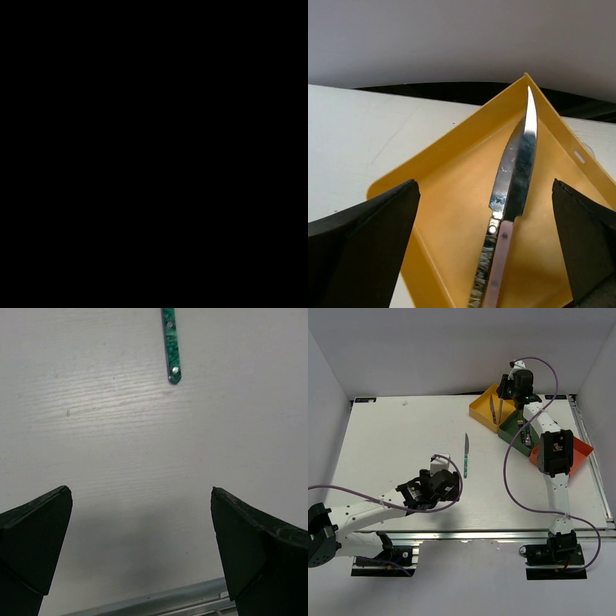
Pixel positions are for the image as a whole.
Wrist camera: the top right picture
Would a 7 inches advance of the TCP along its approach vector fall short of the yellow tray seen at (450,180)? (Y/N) N
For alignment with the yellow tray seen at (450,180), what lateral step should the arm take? 4.6 centimeters to the left
